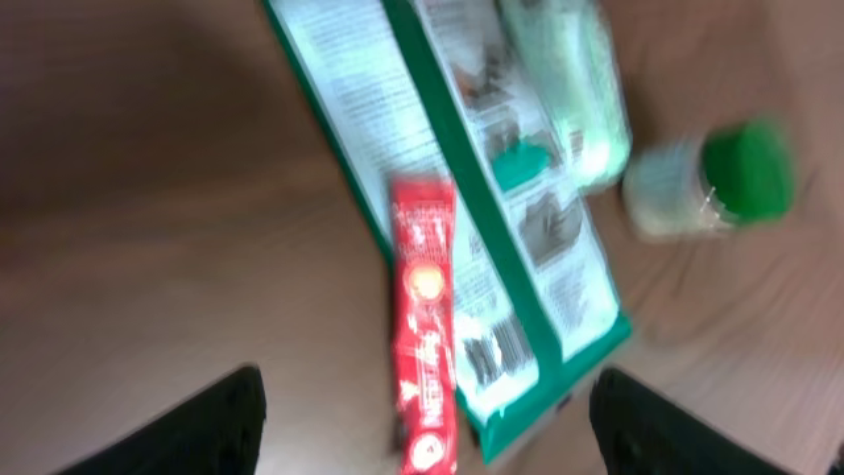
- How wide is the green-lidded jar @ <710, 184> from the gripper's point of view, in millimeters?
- About 61 millimeters, judging by the image.
